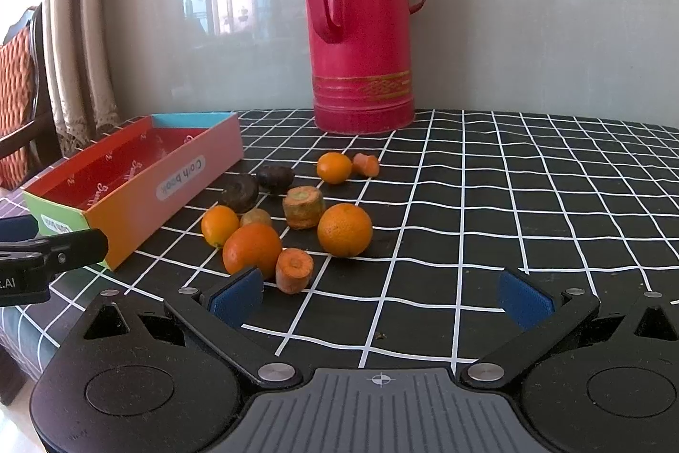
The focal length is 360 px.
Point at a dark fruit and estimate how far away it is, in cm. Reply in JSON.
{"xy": [239, 192], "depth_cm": 30.0}
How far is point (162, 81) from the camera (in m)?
0.669
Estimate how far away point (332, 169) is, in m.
0.336
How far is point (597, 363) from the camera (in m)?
0.052
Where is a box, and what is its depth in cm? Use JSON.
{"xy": [133, 179], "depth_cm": 24.8}
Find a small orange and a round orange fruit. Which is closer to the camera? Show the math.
Small orange: pixel (346, 231), depth ~ 23.6 cm
Round orange fruit: pixel (255, 244), depth ~ 21.2 cm
Depths: 21.2 < 23.6
Answer: round orange fruit
